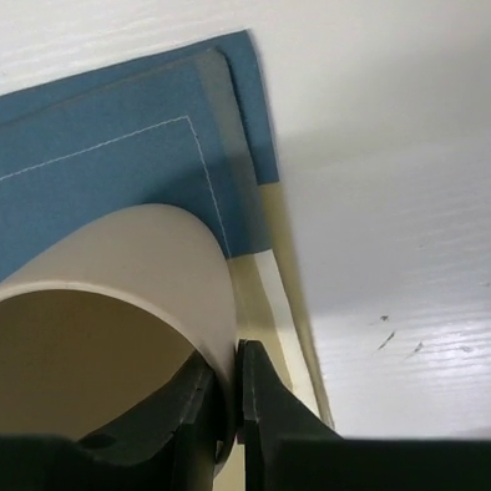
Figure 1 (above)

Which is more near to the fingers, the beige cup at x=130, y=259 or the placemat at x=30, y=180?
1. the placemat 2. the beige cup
2.

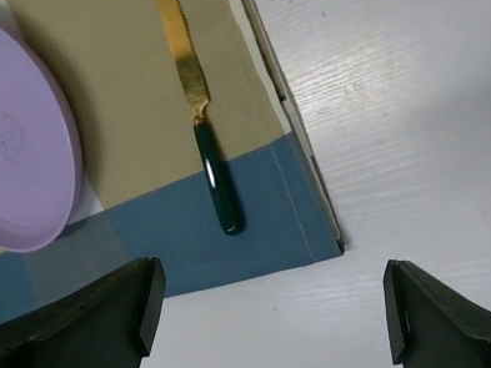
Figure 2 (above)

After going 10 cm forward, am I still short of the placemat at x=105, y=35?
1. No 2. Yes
2.

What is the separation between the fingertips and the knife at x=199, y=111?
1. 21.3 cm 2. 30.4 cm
1.

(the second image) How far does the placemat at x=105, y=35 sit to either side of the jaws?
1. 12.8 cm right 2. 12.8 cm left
2.

